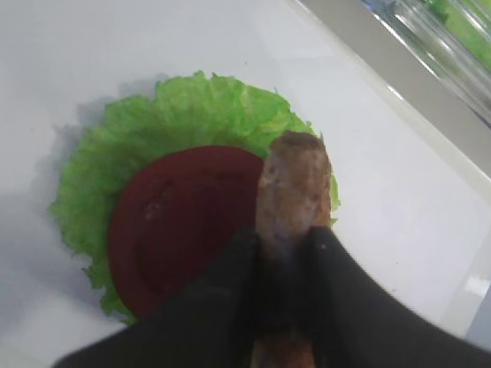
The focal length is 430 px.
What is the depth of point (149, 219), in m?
0.170
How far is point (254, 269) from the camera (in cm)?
10.3
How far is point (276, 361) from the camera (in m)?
0.115
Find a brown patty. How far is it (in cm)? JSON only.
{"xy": [297, 195], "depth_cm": 11.6}
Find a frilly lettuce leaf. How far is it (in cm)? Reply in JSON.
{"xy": [177, 114], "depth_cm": 18.0}
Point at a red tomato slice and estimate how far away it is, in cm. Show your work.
Pixel: (177, 221)
Edges: (111, 273), (248, 151)
Span in pixels = √((248 - 111)² + (273 - 151)²) = 183 px
Actual span ≈ 7.2 cm
Distance = focal length · actual span / span in pixels = 430 · 7.2 / 183 = 16.9 cm
